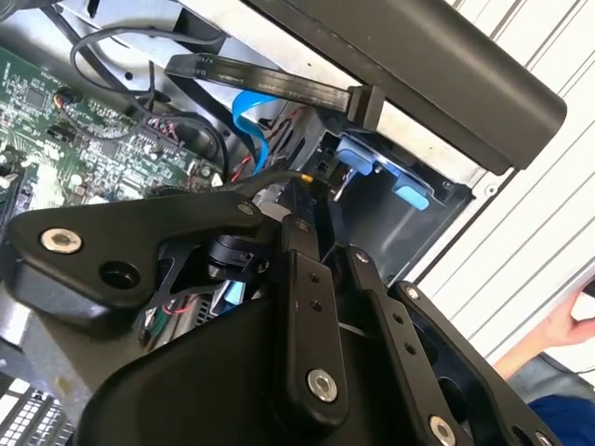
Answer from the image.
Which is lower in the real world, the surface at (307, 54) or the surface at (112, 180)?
surface at (112, 180)
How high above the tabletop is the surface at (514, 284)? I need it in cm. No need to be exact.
0
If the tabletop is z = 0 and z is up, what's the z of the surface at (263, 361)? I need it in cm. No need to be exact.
25
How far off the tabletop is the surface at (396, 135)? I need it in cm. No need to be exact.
17
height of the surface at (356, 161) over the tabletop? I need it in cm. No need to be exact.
16
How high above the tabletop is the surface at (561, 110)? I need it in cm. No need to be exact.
17
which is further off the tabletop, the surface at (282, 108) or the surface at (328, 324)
surface at (328, 324)
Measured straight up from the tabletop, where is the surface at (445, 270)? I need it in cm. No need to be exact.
0
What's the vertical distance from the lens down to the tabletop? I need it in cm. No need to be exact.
30
